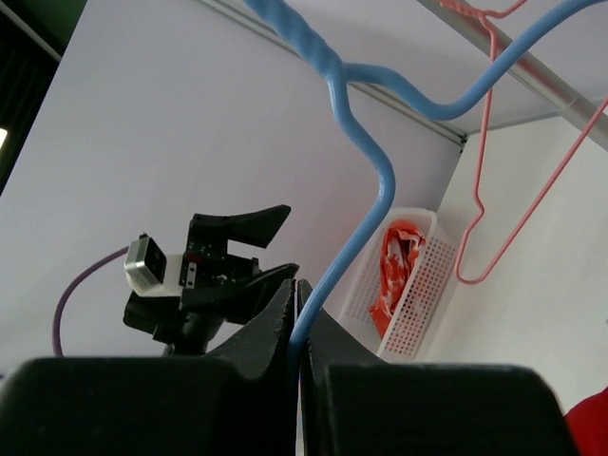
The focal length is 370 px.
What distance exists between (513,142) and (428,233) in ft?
0.90

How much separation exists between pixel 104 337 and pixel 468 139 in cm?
99.6

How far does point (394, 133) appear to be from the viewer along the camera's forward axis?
3.175ft

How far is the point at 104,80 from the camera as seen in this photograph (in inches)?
31.33

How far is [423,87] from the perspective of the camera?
0.84 m

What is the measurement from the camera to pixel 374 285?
977 mm

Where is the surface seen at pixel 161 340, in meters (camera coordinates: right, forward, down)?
(-0.181, 0.472, 0.139)

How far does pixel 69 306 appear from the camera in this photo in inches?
32.50

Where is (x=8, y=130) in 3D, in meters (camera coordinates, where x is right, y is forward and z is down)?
(-2.014, 2.504, -0.685)

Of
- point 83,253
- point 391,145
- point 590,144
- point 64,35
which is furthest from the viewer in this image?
point 64,35

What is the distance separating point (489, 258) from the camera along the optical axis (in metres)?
0.70

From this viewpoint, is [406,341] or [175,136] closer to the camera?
[406,341]

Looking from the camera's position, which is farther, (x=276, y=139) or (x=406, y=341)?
(x=276, y=139)

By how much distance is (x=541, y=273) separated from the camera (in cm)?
58.9

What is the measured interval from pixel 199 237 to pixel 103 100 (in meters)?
0.55

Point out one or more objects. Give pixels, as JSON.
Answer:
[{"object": "blue hanger", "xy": [386, 182]}]

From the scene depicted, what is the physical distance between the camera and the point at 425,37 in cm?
66.2

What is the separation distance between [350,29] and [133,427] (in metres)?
0.83
